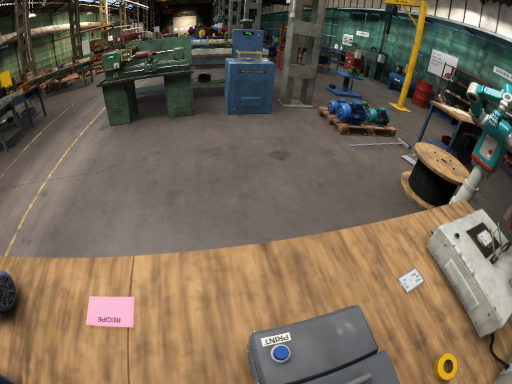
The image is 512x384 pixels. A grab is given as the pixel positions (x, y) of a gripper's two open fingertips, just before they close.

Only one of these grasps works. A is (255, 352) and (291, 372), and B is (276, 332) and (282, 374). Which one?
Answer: B

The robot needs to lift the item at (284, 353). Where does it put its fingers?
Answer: [[268, 341], [293, 364]]

